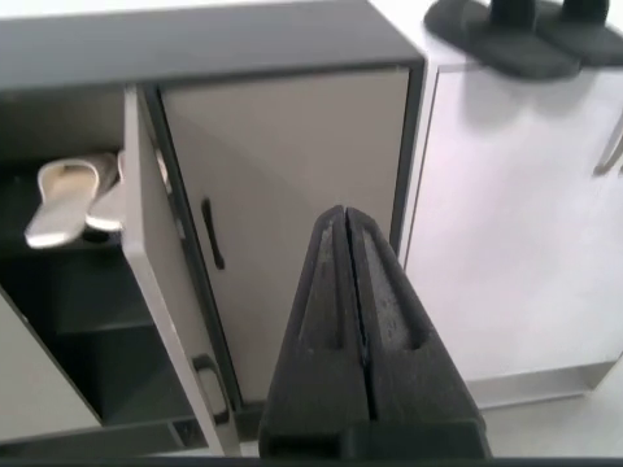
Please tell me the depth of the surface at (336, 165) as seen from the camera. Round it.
The depth is 0.42 meters.

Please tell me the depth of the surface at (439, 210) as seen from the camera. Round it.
The depth is 0.48 meters.

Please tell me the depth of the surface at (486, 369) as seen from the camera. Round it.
The depth is 0.74 meters.

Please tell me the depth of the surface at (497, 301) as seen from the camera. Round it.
The depth is 0.61 meters.

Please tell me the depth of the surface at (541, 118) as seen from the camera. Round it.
The depth is 0.42 meters.

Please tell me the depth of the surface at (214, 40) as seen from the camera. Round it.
The depth is 0.40 meters.

